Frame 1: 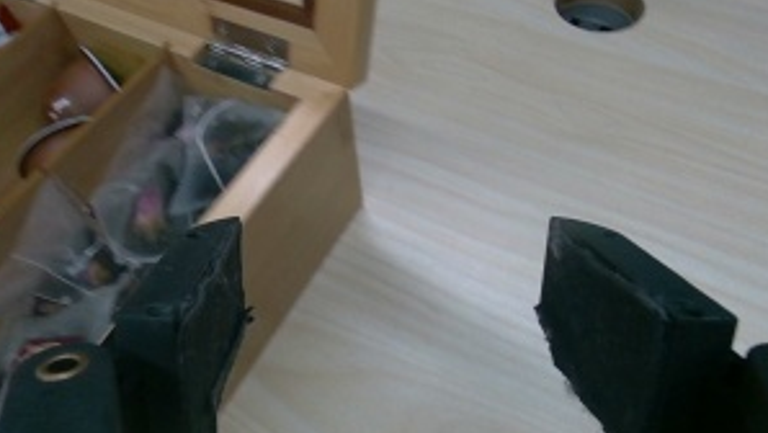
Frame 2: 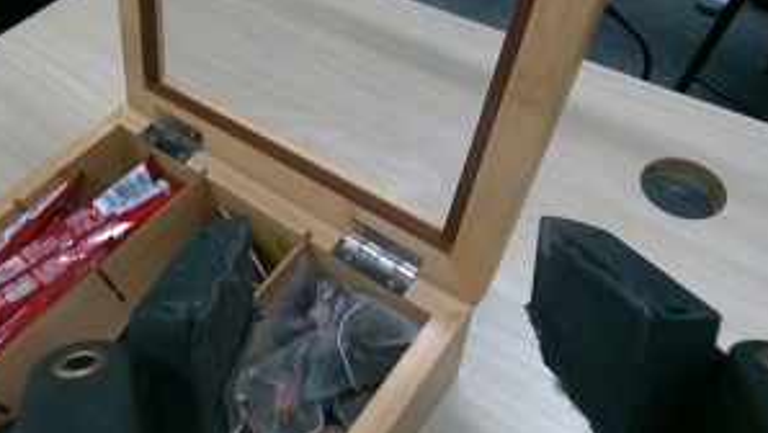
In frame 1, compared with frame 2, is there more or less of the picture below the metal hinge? More
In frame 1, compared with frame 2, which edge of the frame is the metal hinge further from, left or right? Right
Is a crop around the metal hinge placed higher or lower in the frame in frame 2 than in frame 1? Lower
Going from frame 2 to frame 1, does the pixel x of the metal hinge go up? No
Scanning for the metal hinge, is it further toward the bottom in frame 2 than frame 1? Yes
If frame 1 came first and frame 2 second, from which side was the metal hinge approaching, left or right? Left
